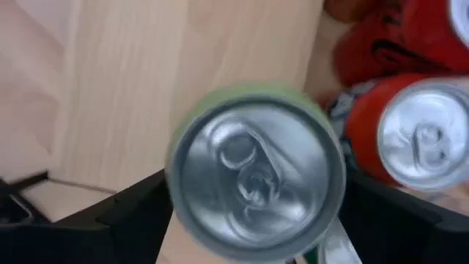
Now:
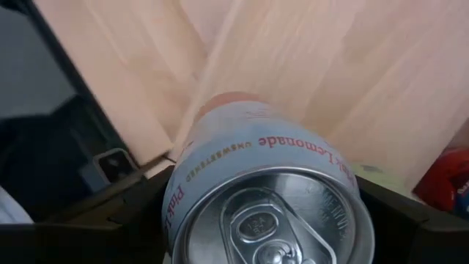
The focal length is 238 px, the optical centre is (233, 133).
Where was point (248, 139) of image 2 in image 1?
moved
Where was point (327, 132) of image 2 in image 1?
[201, 103]
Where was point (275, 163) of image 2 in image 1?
moved
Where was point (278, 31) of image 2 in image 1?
[124, 20]
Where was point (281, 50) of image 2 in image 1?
[133, 38]
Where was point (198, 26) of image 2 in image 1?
[60, 41]
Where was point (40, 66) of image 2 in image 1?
out of view
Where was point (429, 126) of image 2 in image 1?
[283, 72]
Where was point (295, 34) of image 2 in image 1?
[141, 20]
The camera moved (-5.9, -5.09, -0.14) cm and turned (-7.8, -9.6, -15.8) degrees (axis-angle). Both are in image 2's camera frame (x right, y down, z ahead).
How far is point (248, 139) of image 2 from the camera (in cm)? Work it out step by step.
Match in image 1: it moved, so can't triangulate
Estimated depth ≈ 7.0 cm
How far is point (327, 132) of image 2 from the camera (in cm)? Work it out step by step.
Match in image 1: (201, 103)
Lens distortion: small
Without the rotation = (201, 103) rotated by (7.8, 9.6, 15.8) degrees = (254, 68)
Disparity in x = 254 − 327 = -73 px
Pixels from centre = 254 − 233 = 21 px
Depth = (focal length × move right − pixels from centre × move ahead) ÷ disparity = (238 × (-5.9) − 21 × (-0.14)) ÷ (-73) = (-1404.2 − (-2.94)) ÷ (-73) = -1401.26 ÷ (-73) = 19.2 cm
